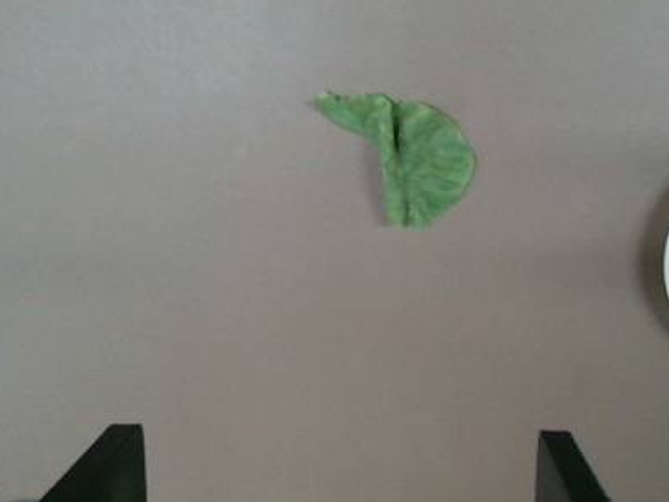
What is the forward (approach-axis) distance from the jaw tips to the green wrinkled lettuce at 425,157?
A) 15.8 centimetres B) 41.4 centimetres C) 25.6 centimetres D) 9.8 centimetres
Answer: B
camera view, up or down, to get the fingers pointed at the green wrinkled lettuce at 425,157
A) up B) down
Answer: A
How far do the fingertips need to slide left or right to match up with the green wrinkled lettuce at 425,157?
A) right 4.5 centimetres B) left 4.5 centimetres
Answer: A
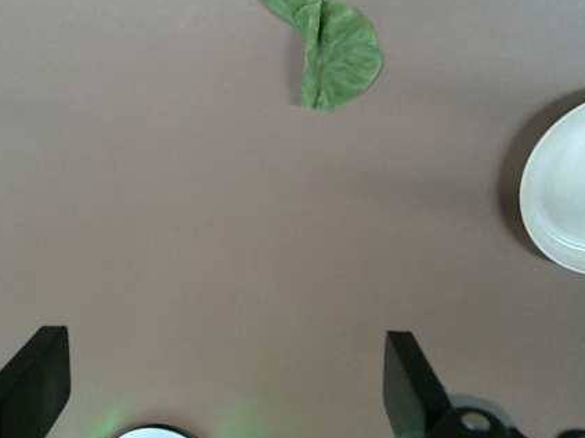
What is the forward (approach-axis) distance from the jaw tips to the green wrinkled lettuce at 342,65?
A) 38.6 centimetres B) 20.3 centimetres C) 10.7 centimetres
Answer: A
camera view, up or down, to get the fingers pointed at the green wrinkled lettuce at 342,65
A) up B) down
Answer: A
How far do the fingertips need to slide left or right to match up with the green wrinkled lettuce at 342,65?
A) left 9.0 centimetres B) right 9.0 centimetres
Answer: B
